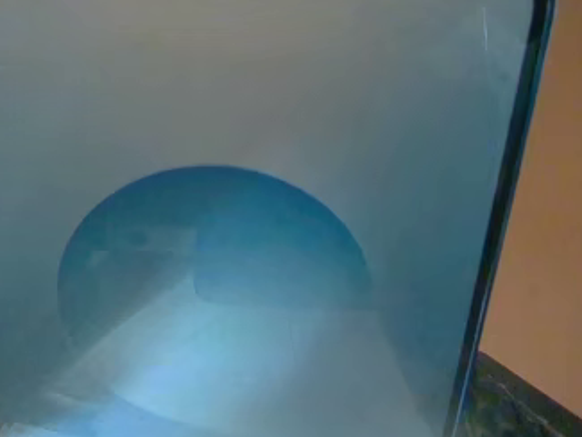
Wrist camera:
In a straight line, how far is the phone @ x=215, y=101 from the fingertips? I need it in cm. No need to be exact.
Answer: 5 cm.
